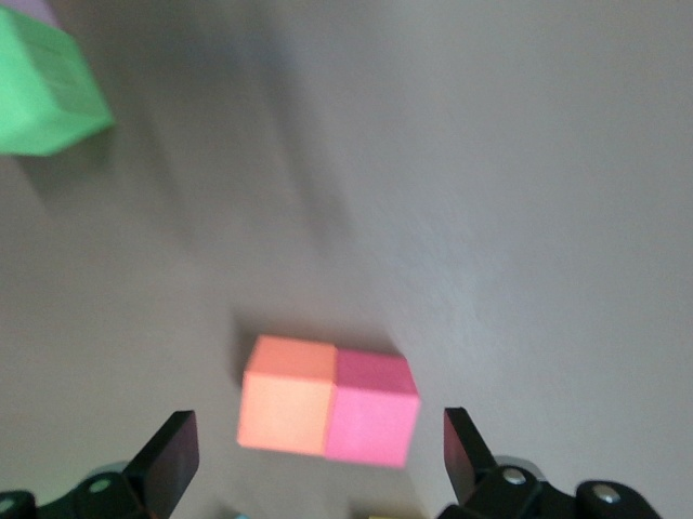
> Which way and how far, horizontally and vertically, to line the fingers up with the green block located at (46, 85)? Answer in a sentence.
Aiming the tool tip at the green block located at (46, 85) without moving forward requires 165 millimeters to the left and 152 millimeters up.
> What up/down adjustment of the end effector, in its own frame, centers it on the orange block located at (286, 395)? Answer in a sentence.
In the end effector's frame, the vertical correction needed to align with the orange block located at (286, 395) is 47 millimeters down.
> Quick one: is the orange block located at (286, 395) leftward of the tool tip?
yep
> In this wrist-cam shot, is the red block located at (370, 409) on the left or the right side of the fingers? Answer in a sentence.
The lateral correction needed for the red block located at (370, 409) is to the right.
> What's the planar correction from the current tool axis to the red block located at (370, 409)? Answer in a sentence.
The sideways and vertical offset from the gripper's axis to the red block located at (370, 409) is 27 millimeters to the right and 59 millimeters down.
